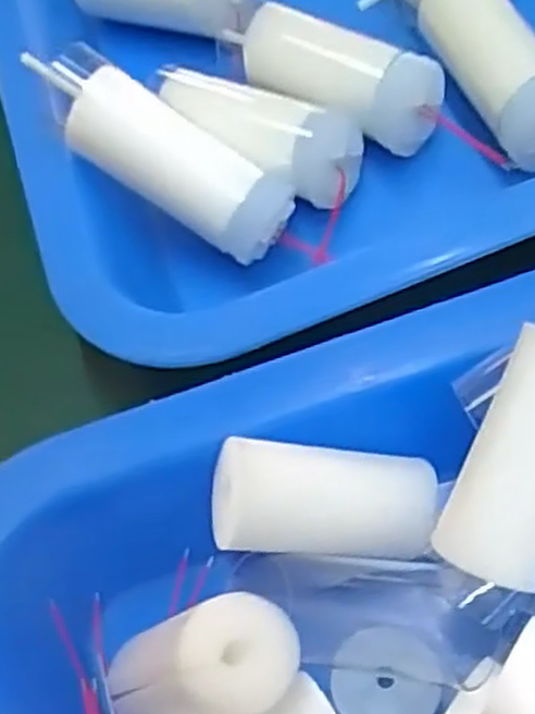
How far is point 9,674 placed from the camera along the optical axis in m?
0.160

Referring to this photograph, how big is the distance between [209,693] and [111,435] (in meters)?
0.058

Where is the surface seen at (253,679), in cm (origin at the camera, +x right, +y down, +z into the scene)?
(-0.3, 5.2, 13.0)

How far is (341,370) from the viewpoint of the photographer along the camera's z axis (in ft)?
0.543

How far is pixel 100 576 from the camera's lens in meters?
0.174

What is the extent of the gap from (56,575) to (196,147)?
9.9 cm

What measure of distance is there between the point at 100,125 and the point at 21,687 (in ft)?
0.394

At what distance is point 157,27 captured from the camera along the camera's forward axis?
10.32 inches

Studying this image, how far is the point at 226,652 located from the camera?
0.422 ft

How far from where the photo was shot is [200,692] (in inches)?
4.99

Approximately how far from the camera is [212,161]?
20.6 cm

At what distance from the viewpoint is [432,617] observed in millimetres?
147

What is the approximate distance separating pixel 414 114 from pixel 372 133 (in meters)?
0.011

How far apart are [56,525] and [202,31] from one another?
147mm

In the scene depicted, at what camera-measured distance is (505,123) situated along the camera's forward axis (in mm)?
198

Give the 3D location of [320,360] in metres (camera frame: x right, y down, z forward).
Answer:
(0.010, 0.002, 0.167)

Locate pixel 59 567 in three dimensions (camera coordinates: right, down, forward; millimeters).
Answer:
(-41, 42, 169)
